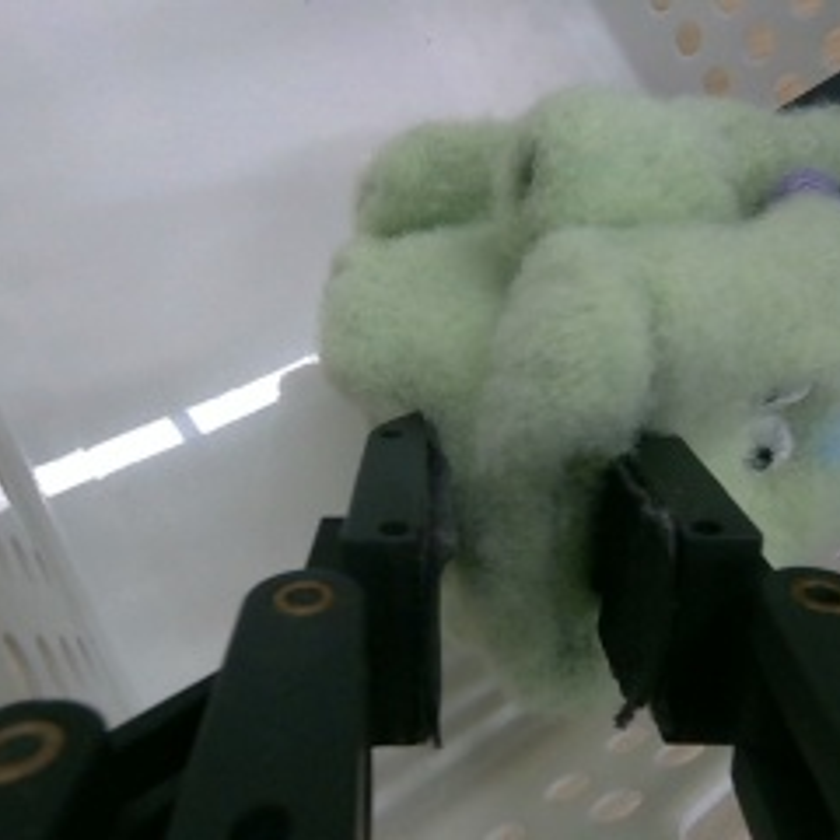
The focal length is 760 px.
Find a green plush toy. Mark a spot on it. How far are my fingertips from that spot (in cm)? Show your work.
Where the fingertips would meet: pixel (523, 470), depth ≈ 11.4 cm
Green plush toy: pixel (628, 295), depth ≈ 8.0 cm
Ahead = object depth - fingertip depth = 8.0 - 11.4 = -3.4 cm
Right of the fingertips ≈ 0.8 cm
Down from the fingertips ≈ -2.1 cm
Total distance = sqrt(ahead^2 + right^2 + down^2) = sqrt((-3.4)^2 + 0.8^2 + (-2.1)^2) = 4.1 cm
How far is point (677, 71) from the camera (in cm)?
22.0
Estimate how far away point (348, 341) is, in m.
0.097
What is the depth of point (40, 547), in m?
0.127
